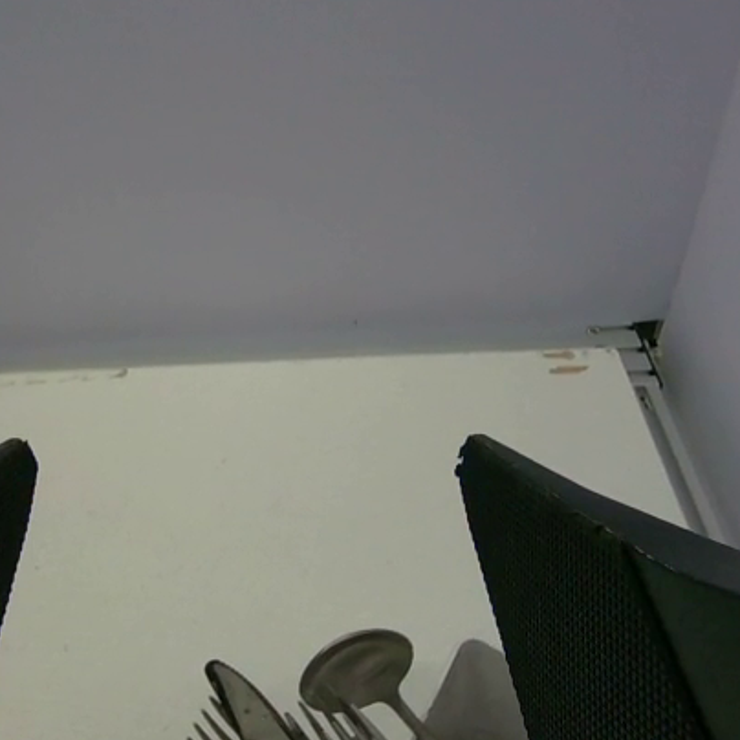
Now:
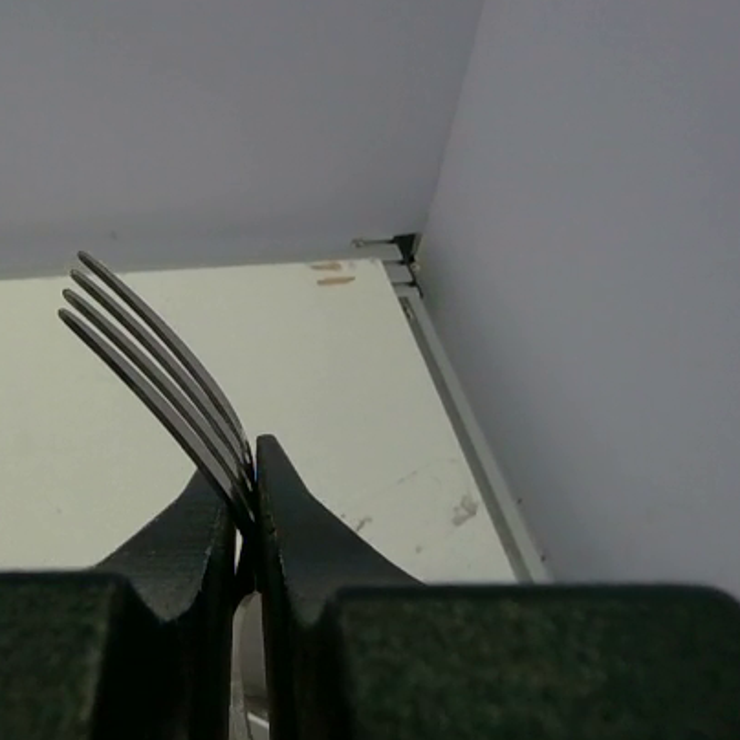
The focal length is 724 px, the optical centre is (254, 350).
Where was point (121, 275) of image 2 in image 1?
[363, 360]
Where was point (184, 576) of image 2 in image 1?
on the gripper
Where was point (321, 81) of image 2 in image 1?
[554, 185]
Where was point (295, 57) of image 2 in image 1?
[529, 166]
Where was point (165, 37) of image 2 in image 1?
[407, 158]
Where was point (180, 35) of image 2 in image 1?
[420, 155]
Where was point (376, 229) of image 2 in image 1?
[613, 316]
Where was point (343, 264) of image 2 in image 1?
[576, 353]
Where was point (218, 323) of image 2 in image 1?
[451, 408]
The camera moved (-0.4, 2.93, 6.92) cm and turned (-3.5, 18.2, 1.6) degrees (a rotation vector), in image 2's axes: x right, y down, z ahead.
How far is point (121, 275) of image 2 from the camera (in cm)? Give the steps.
Same point in image 1: (363, 360)
Lens distortion: small
Without the rotation = (363, 360) rotated by (3.5, -18.2, -1.6) degrees = (131, 316)
Parallax in y = 316 - 275 = 41 px
Pixels from centre = 316 - 350 = -34 px
Depth = (focal length * move down - pixels from centre * move ahead) / parallax = (724 * 2.93 - (-34) * 6.92) / 41 = (2121.32 - (-235.28)) / 41 = 2356.6 / 41 = 57.5 cm
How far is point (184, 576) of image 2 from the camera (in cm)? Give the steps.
Same point in image 1: it moves with the camera, so can't triangulate
Depth: about 7.7 cm
